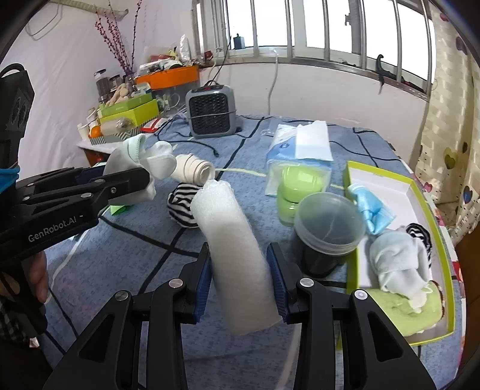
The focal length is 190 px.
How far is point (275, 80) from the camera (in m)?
0.587
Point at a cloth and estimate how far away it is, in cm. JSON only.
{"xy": [390, 249], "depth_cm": 12.6}
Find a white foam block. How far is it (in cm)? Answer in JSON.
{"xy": [242, 278], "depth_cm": 9.0}
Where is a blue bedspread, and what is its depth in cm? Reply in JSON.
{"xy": [109, 260], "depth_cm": 18.6}
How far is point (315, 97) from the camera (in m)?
0.558
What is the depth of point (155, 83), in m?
0.606
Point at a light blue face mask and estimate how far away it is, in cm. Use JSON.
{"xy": [377, 217], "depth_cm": 14.1}
